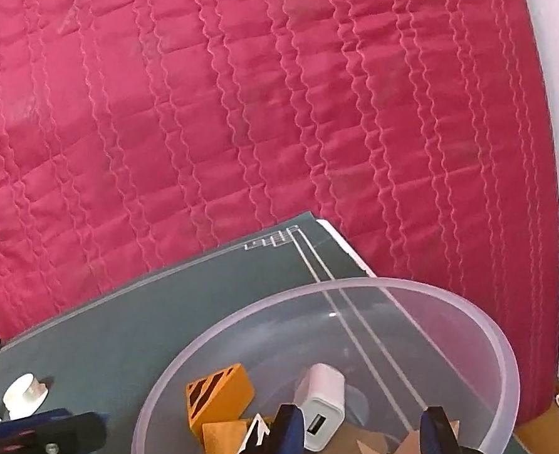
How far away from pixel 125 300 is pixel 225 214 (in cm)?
20.4

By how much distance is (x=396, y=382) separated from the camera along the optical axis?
0.716ft

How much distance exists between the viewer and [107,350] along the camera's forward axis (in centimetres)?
40.5

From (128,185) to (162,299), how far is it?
8.39 inches

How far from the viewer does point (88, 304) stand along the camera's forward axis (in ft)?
1.94

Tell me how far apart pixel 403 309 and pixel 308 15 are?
503 millimetres

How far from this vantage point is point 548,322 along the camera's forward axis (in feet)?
2.37

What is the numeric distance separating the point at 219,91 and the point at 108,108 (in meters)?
0.18

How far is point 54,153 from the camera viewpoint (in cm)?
56.8

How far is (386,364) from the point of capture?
0.24 meters

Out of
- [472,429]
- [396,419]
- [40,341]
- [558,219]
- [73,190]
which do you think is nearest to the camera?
[472,429]

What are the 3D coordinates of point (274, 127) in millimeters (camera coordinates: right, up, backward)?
(-13, 157, -595)

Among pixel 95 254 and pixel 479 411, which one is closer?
pixel 479 411

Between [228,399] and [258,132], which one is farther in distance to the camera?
[258,132]

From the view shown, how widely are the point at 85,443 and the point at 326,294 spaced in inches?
8.26

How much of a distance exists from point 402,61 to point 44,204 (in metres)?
0.64

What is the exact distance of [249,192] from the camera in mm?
615

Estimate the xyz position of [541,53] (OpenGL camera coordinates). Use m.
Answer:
(0.490, 0.391, -0.596)

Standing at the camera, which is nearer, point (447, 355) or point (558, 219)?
point (447, 355)

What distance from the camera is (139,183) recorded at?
59.6 centimetres

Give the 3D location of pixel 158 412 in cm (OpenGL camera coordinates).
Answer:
(-8.3, -11.4, -22.1)

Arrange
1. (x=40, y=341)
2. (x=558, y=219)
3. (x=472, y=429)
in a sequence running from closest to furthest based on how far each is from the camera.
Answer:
1. (x=472, y=429)
2. (x=40, y=341)
3. (x=558, y=219)

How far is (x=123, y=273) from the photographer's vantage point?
619 mm
